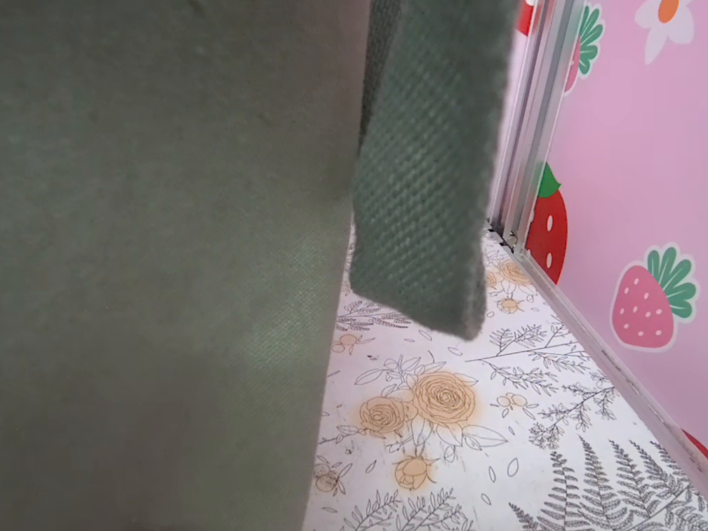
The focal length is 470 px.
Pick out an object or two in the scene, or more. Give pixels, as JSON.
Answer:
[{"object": "hanging handle strap", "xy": [426, 140]}]

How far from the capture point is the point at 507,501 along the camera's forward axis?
22.8 centimetres

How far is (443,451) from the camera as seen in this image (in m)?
0.253

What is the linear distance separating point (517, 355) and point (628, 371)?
11.4cm

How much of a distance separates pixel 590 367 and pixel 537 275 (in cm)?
19.2

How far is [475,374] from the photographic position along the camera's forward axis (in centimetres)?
30.5

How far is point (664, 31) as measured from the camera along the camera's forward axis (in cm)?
33.0

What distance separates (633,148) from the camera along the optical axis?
36.0cm

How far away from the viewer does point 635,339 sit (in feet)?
1.183

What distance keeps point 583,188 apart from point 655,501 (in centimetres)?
27.2

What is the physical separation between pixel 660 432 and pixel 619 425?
25 millimetres

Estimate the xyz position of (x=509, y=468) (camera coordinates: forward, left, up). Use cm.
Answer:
(24.4, -8.5, -10.4)

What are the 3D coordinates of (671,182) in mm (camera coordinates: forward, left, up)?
(324, -231, 56)

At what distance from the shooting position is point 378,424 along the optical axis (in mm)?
268

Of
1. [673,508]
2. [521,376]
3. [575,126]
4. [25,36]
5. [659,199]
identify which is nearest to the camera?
[25,36]

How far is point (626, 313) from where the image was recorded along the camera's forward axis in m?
0.369

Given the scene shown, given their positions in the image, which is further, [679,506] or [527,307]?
[527,307]

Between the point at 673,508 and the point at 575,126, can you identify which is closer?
the point at 673,508
